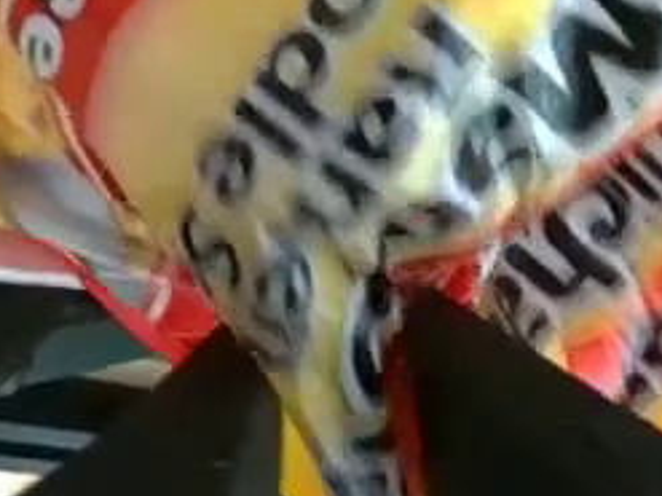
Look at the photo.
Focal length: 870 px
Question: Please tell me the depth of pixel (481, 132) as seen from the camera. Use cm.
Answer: 8.4 cm.

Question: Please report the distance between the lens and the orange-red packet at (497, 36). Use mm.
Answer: 82 mm.

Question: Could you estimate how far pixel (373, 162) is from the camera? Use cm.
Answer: 8.3 cm.

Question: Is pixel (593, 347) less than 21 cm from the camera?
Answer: Yes.

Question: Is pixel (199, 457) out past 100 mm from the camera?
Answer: No.

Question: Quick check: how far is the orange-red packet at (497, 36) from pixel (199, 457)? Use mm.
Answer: 47 mm.

